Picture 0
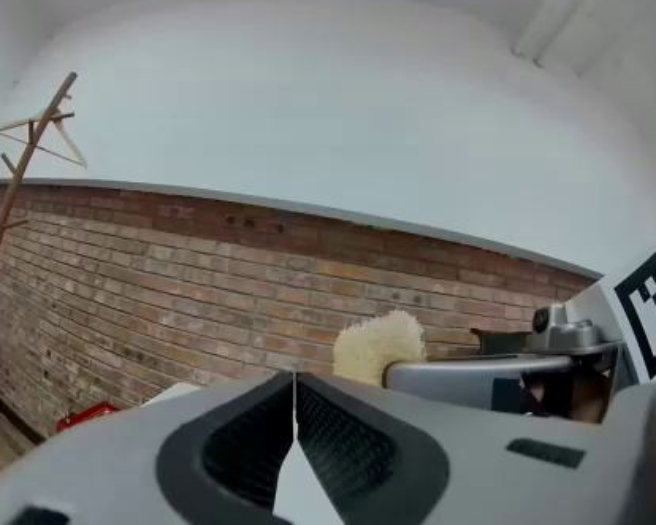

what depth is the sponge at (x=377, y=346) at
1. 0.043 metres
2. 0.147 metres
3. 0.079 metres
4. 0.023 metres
2
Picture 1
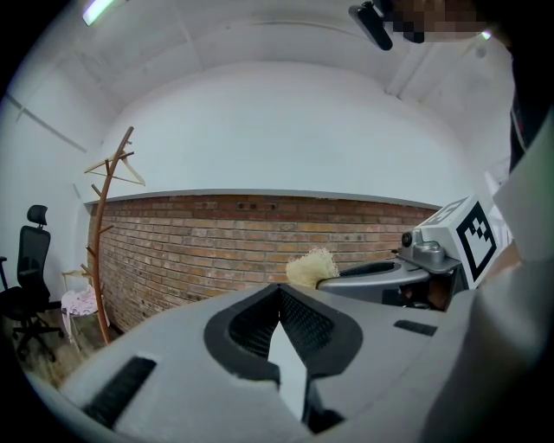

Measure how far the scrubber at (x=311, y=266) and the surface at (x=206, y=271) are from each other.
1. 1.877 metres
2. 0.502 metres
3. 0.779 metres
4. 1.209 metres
3
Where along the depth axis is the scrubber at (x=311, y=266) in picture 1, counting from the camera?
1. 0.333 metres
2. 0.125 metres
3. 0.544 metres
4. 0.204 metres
2
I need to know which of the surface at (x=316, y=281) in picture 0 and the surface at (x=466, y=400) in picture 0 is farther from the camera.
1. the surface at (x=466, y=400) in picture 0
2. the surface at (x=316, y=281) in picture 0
2
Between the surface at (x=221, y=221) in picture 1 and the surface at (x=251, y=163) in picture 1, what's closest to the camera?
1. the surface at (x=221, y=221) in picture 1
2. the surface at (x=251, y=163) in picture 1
2
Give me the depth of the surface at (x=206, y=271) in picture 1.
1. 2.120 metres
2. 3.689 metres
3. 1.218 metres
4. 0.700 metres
4
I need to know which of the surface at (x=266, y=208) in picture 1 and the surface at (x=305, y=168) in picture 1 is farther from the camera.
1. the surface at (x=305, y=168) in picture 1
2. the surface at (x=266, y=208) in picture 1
2
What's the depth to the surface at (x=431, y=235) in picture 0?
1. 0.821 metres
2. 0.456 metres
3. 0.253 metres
1
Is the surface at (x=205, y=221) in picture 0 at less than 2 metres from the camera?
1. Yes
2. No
1
